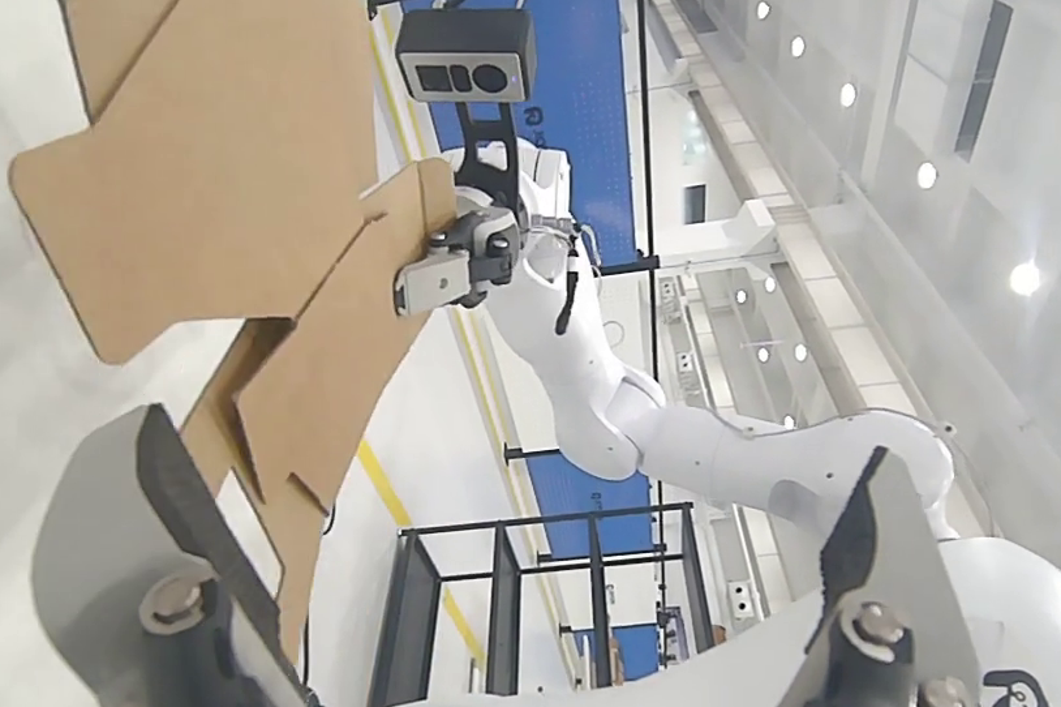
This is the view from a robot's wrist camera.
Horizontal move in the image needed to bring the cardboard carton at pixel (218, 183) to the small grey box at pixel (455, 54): right.
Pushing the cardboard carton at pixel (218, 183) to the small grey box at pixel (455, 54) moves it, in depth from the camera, farther
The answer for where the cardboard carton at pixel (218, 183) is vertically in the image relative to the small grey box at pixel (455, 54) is down.
